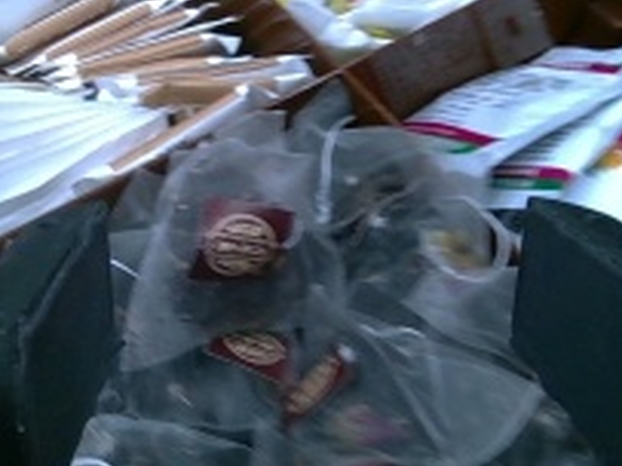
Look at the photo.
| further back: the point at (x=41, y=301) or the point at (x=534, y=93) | the point at (x=534, y=93) |
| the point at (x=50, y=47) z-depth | 0.227 m |
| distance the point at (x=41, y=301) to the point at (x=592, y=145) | 0.158 m |
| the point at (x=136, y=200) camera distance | 0.177 m |
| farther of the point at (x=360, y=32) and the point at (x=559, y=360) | the point at (x=360, y=32) |
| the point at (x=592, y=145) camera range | 0.186 m |
